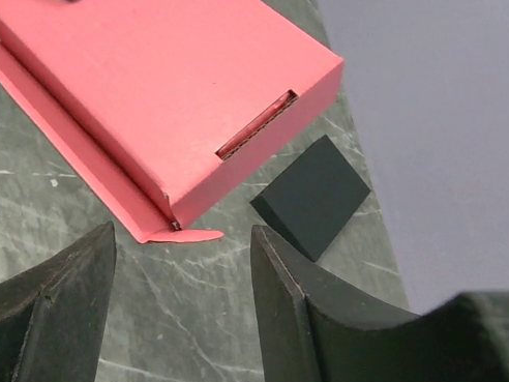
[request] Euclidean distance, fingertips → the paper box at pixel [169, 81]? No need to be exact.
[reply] About 2 inches
